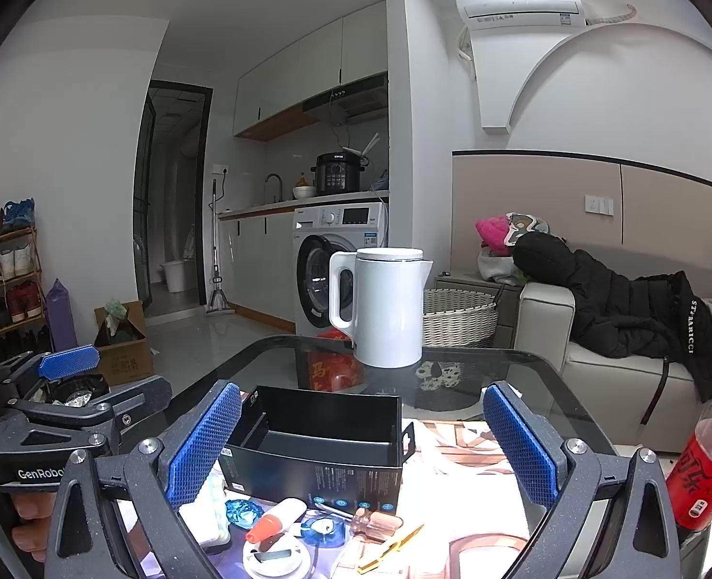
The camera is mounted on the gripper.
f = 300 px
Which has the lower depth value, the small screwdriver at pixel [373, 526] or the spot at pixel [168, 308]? the small screwdriver at pixel [373, 526]
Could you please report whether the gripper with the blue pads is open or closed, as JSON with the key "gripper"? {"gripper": "open"}
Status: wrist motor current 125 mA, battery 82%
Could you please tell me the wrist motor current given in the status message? 125 mA
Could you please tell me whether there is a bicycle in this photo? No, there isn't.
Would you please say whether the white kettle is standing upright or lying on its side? The white kettle is standing upright.
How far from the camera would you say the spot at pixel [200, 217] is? about 7.6ft
